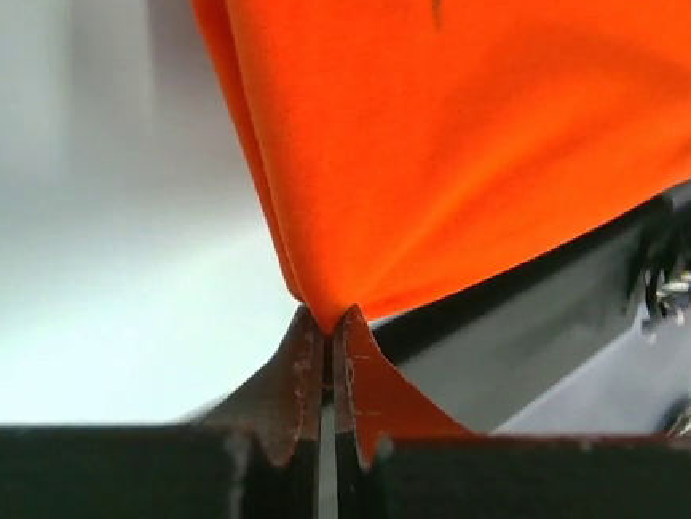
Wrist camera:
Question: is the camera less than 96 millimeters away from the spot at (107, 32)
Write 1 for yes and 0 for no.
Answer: 0

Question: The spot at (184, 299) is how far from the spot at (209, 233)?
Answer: 23 millimeters.

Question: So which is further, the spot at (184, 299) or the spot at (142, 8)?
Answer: The spot at (184, 299).

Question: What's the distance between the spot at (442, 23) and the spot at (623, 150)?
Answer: 88 millimeters.

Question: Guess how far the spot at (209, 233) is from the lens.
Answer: 182 millimeters.

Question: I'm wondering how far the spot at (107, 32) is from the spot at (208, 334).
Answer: 103 millimeters.

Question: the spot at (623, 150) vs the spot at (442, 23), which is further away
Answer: The spot at (623, 150).

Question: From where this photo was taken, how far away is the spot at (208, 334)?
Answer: 205 millimeters.

